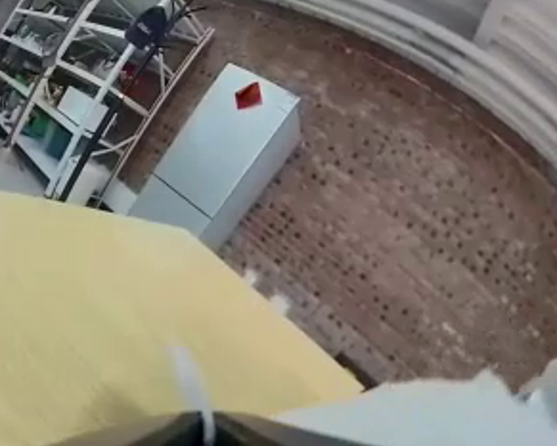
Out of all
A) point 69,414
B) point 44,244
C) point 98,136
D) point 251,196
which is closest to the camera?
point 69,414

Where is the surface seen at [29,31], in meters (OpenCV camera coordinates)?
(-2.808, -2.558, 2.450)

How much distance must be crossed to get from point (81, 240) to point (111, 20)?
12.712 feet

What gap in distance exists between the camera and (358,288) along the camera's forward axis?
6.540 ft

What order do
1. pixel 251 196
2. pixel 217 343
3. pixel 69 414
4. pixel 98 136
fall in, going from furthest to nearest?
1. pixel 251 196
2. pixel 98 136
3. pixel 217 343
4. pixel 69 414

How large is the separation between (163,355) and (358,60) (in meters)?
2.554

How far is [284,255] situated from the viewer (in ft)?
6.930

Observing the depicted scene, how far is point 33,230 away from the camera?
0.690 ft

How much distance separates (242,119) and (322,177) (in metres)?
0.758

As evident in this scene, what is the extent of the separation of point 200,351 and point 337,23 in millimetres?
2720

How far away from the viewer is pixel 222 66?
2.428 meters

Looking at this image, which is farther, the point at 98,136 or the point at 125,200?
the point at 125,200

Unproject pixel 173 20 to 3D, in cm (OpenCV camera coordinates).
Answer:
(-56.2, -127.0, 154.6)

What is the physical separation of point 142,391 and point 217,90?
1.820 metres

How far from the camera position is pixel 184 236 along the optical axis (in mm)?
606

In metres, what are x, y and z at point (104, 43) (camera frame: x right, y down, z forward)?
(-1.573, -1.862, 2.330)

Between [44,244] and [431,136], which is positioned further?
[431,136]

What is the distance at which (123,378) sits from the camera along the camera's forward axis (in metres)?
0.153

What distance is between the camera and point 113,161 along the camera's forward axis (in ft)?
8.039

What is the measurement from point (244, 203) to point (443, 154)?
144.2 centimetres

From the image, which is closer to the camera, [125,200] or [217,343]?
[217,343]

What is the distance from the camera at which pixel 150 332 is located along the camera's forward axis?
0.728 ft

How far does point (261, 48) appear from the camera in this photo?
238.5cm
